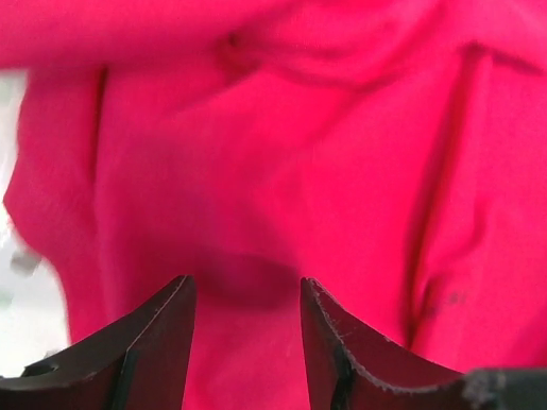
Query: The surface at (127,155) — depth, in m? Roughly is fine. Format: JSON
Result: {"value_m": 0.14}
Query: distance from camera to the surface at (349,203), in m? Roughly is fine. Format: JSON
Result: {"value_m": 0.17}
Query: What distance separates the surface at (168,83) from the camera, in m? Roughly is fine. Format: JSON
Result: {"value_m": 0.14}
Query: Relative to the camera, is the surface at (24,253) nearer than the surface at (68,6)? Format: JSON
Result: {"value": false}
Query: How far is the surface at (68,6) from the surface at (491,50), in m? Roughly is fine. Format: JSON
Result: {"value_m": 0.16}
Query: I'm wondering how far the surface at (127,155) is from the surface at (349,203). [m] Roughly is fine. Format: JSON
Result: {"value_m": 0.09}
